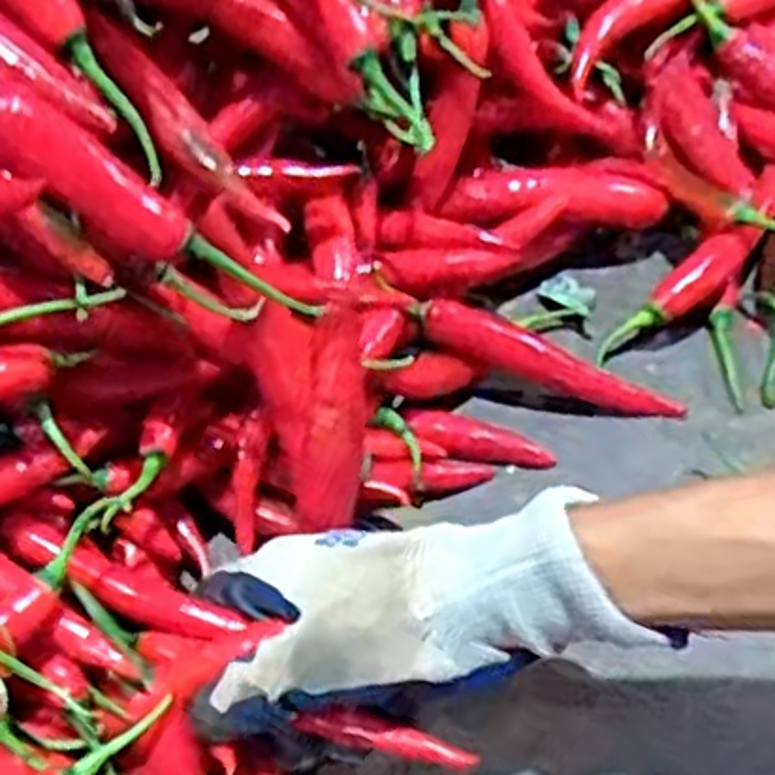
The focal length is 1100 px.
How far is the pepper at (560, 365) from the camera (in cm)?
49.0
